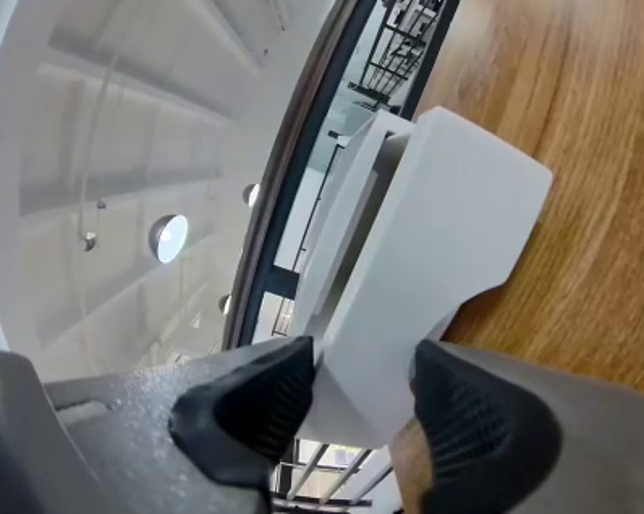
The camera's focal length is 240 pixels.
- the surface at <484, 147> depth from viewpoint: 0.075 m
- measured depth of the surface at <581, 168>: 0.066 m
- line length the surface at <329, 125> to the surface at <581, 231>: 6.539 m
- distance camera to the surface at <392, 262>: 0.091 m
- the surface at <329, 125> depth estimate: 5.687 m
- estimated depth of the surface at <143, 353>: 4.548 m
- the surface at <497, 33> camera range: 0.142 m
